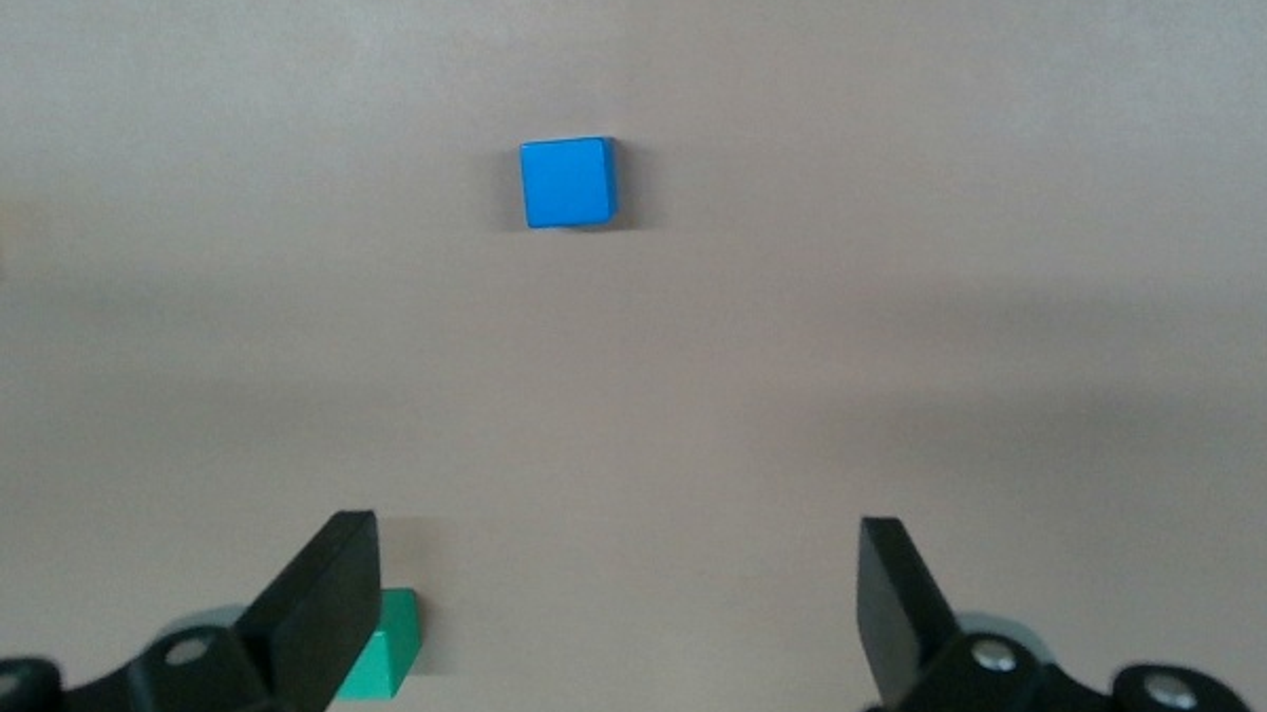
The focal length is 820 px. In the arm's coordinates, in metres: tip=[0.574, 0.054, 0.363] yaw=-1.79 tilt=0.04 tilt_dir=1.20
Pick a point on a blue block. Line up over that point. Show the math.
Blue block: at (571, 182)
Where the gripper would land: (683, 269)
Gap right in the image: about -0.062 m
Gap up in the image: about 0.059 m
Image right, in the arm's axes = (cos(yaw), sin(yaw)) = (cos(-1.79), sin(-1.79)) = (-0.217, -0.976)
Image up, in the arm's axes = (-sin(yaw), cos(yaw)) = (0.976, -0.217)
Move = gap right * image right + gap up * image up = -0.062 * (-0.217, -0.976) + 0.059 * (0.976, -0.217) = (0.071, 0.048) m
New position = tip + move = (0.574, 0.054) + (0.071, 0.048) = (0.645, 0.102) m
Distance to move = sqrt(0.071^2 + 0.048^2) = 0.086 m
Lined up already (within 0.02 m)? 0.086 >= 0.02, so no
